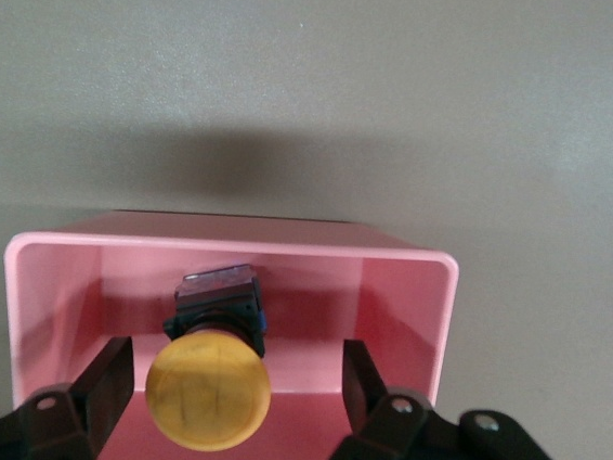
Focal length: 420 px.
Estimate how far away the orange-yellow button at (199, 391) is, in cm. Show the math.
Real span: about 3.8 cm
Opposite edges: (146, 391), (270, 391)
Span in the image = 270 - 146 = 124 px
Depth = focal length * real span / span in the image = 420 * 3.8 / 124 = 12.9 cm
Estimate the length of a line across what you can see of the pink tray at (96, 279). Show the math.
Real span: about 14.3 cm
Opposite edges: (10, 334), (445, 339)
Span in the image = sqrt((445 - 10)^2 + (339 - 334)^2) = 435 px
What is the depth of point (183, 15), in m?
0.18
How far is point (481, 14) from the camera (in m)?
0.20
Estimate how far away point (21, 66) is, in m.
0.18
